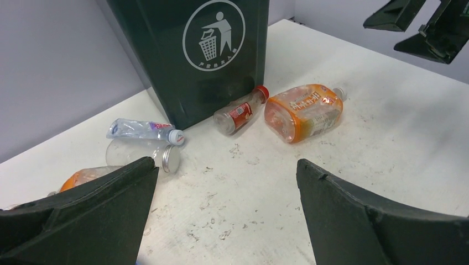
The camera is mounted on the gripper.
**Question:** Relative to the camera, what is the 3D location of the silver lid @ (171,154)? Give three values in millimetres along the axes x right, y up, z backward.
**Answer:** [-115, -35, -448]

